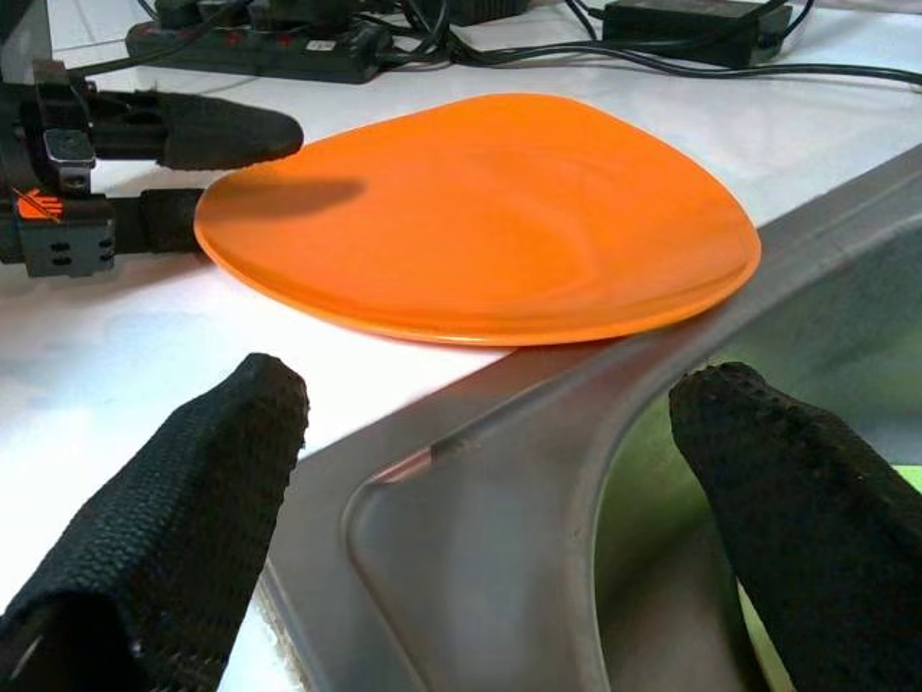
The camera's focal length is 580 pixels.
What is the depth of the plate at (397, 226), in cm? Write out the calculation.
Physical size ≈ 22.8 cm
Opposite edges: (199, 239), (739, 206)
Size in pixels = √((739 - 199)² + (239 - 206)²) = 541 px
Distance = focal length · physical size / size in pixels = 580 · 22.8 / 541 = 24.4 cm
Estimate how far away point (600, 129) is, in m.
0.291
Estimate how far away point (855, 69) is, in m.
0.370
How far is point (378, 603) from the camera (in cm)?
12.6
